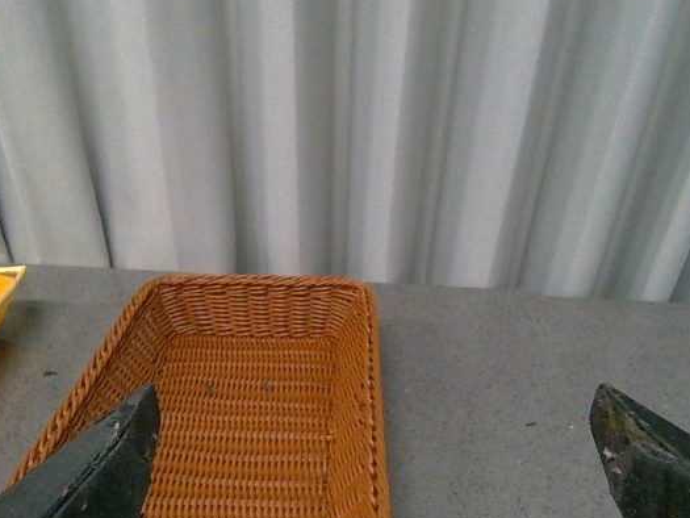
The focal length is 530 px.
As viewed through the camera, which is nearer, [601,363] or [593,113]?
[601,363]

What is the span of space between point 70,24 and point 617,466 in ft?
2.20

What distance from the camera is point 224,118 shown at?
0.62m

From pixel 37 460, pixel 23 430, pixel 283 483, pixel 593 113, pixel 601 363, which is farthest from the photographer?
pixel 593 113

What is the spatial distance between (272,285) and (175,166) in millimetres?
201

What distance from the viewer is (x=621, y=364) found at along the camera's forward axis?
56.5 cm

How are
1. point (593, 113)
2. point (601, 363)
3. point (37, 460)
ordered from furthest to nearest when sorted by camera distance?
point (593, 113) > point (601, 363) > point (37, 460)

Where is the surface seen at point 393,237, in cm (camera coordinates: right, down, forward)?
(6.1, -2.7, 67.8)

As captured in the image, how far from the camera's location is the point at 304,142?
2.038ft

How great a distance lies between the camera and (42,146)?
0.61 meters

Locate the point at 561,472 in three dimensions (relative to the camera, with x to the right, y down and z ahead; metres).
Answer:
(0.179, 0.177, 0.432)

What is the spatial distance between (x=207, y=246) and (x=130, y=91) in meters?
0.21

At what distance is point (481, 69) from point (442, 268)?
259 millimetres

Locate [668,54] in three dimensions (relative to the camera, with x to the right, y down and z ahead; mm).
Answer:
(334, -211, 562)

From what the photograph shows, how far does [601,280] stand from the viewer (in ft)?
2.30

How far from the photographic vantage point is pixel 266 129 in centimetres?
62.1

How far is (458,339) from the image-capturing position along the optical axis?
596 millimetres

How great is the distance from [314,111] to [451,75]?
0.16 m

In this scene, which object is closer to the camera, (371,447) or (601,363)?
(371,447)

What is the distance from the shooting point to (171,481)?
390 millimetres

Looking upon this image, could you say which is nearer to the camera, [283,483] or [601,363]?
[283,483]

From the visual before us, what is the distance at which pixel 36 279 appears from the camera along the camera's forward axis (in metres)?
0.68

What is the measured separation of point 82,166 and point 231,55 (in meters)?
0.24
